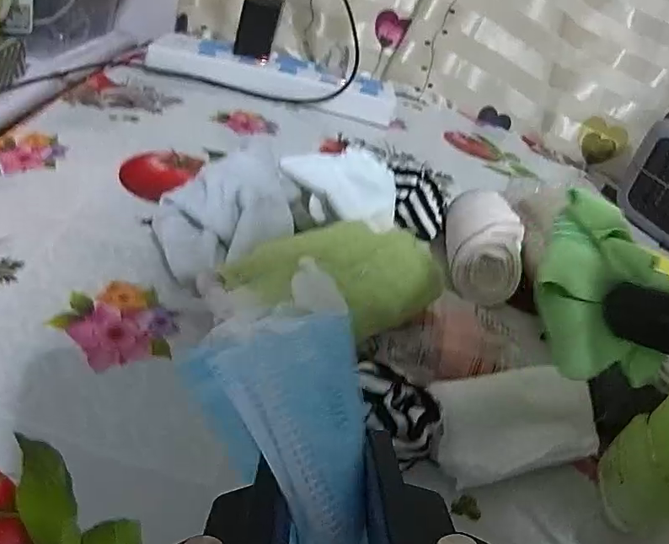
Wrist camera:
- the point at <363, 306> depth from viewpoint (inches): 9.2
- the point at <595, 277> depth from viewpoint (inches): 6.2
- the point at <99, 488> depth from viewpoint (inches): 6.2
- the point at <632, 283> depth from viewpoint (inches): 6.0
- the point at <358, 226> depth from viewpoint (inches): 10.3
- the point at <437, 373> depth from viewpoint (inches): 9.2
